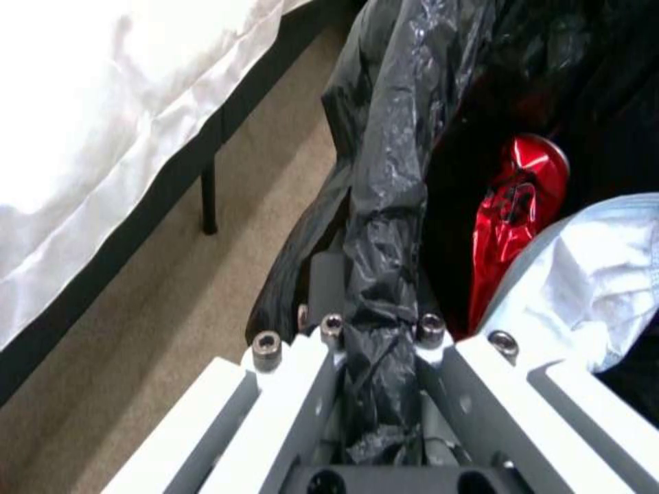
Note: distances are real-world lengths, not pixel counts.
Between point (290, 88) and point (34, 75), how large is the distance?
2.654 feet

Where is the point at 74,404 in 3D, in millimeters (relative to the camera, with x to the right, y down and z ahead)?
(-379, 179, 497)

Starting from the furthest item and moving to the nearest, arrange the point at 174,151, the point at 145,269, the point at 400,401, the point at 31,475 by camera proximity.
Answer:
the point at 145,269 > the point at 31,475 > the point at 174,151 > the point at 400,401

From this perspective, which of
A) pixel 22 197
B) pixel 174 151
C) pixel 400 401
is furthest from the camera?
pixel 174 151

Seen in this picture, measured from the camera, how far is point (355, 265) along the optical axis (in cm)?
9.5

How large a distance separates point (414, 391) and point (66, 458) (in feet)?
1.912

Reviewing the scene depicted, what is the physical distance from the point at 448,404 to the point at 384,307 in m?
0.024

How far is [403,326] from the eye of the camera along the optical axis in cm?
9.0

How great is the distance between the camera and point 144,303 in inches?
22.97

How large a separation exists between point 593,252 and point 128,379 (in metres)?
0.602

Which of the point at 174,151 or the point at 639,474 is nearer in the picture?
the point at 639,474

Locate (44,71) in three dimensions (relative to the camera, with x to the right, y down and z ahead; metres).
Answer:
(-0.161, -0.074, 0.189)

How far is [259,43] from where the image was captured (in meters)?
0.397

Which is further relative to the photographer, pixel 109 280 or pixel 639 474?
pixel 109 280

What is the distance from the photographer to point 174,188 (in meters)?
0.449

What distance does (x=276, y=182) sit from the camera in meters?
0.786

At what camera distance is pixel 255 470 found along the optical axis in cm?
5.8

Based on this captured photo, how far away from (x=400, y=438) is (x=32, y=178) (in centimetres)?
23.5

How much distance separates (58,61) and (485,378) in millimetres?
249

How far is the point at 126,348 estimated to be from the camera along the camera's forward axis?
547mm

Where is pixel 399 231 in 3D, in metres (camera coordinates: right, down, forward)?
(0.021, -0.003, 0.096)

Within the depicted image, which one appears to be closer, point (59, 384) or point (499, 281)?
point (499, 281)

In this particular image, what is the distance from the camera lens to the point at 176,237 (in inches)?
25.77
